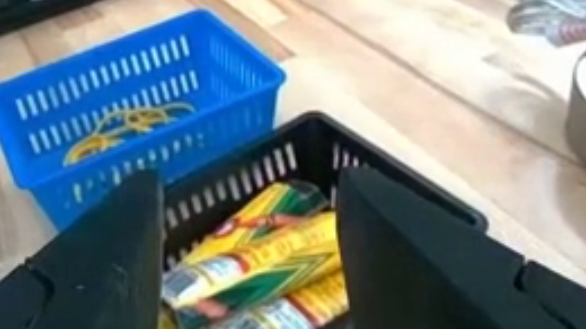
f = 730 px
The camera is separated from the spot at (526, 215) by 38.1cm.
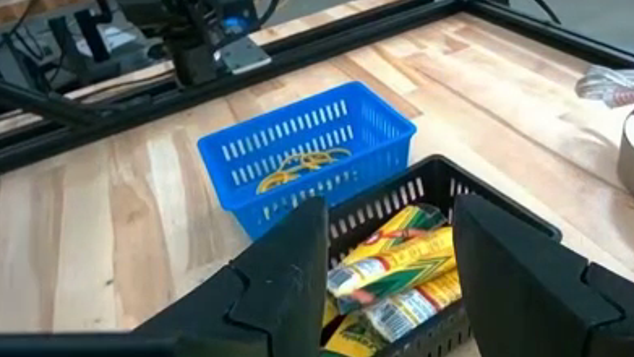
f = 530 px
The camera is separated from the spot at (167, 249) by 43.7cm.
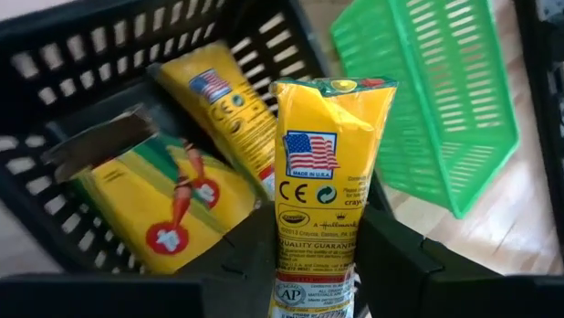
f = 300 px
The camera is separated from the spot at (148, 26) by 10.3cm.
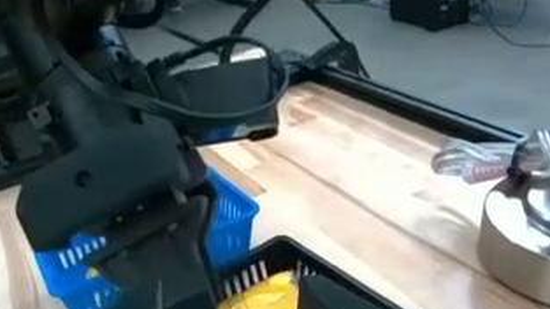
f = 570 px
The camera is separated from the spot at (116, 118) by 26.1cm.
